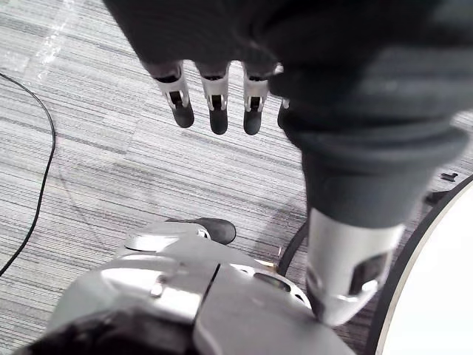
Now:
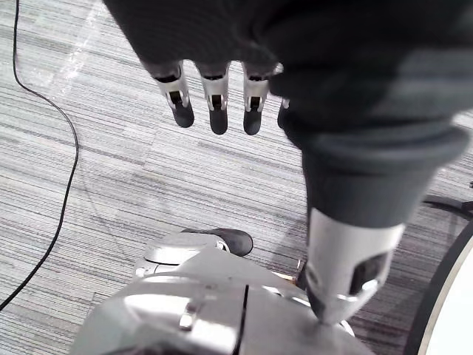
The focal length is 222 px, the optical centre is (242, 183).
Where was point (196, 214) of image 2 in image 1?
[180, 203]
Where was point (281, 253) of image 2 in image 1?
[264, 241]
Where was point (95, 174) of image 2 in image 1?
[74, 163]
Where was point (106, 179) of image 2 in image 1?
[85, 168]
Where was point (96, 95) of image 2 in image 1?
[74, 81]
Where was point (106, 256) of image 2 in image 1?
[87, 246]
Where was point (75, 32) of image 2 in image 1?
[52, 14]
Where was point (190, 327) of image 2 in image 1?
[160, 294]
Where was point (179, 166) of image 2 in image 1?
[162, 156]
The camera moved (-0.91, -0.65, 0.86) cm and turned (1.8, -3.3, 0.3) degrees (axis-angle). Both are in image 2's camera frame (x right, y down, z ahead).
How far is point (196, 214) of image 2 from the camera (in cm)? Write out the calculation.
Same point in image 1: (180, 203)
Lens distortion: small
Corrected for the turn = (180, 203) rotated by (-1.8, 3.3, -0.3) degrees = (194, 210)
Parallax in y = 210 − 214 = -4 px, too small to triangulate
Depth by eye ≈ 55.4 cm
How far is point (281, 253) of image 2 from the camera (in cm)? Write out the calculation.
Same point in image 1: (264, 241)
Lens distortion: small
Corrected for the turn = (264, 241) rotated by (-1.8, 3.3, -0.3) degrees = (278, 249)
Parallax in y = 249 − 253 = -4 px, too small to triangulate
Depth by eye ≈ 54.5 cm
